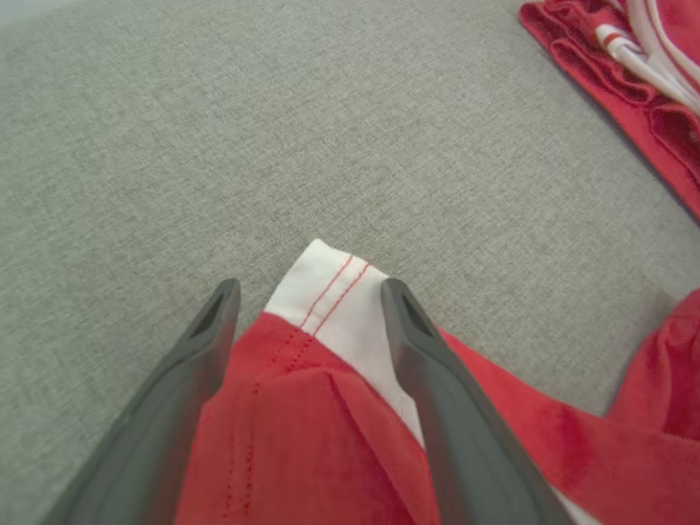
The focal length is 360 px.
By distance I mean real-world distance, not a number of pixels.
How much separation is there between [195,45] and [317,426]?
16.3cm

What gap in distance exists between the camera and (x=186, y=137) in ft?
0.41

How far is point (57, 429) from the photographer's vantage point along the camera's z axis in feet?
0.27

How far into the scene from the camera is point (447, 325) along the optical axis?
4.69 inches

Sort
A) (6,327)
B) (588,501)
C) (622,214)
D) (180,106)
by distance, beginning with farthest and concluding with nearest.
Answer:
(622,214), (180,106), (588,501), (6,327)

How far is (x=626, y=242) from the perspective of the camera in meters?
0.15

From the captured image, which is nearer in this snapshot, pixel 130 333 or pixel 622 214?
pixel 130 333

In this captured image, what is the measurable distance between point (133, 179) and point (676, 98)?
0.781ft

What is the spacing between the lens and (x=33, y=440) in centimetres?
8.0

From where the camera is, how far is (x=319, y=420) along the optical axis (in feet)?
0.33

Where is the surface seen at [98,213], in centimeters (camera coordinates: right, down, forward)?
(-8.2, -1.6, 10.6)

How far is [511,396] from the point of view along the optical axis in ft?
0.38

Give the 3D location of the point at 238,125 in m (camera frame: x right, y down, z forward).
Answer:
(-0.043, -0.054, 0.133)

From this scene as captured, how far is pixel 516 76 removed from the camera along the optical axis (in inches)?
7.06

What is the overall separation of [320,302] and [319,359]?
17mm

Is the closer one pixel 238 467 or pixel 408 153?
pixel 238 467

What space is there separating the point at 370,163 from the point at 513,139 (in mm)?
68

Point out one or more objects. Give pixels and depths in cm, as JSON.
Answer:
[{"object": "folded red garment", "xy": [680, 109], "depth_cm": 17.1}]
